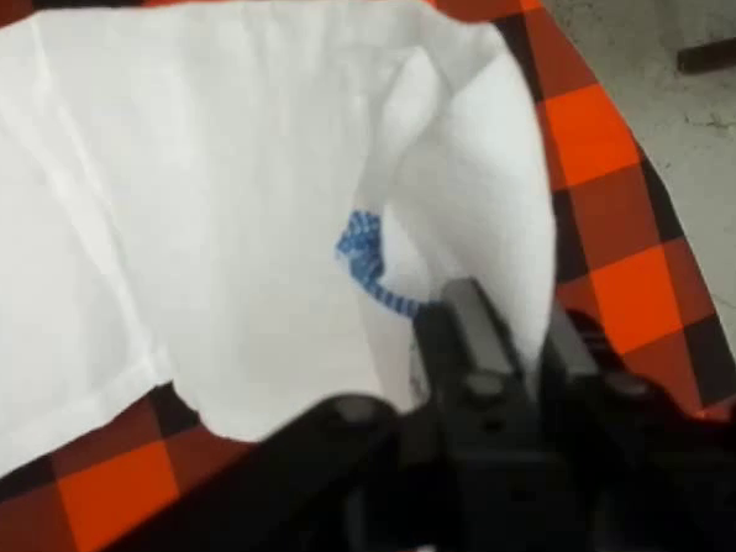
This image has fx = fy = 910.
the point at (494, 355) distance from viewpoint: 6 inches
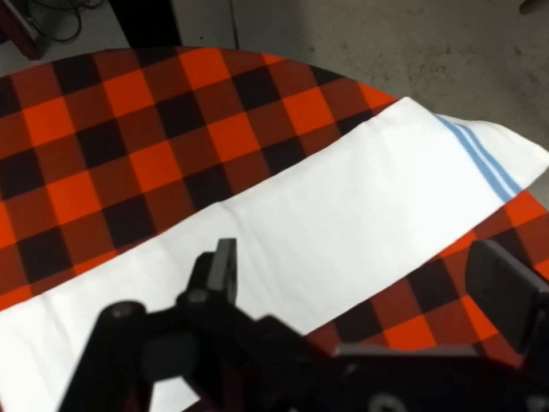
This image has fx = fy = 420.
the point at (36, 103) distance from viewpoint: 16 inches
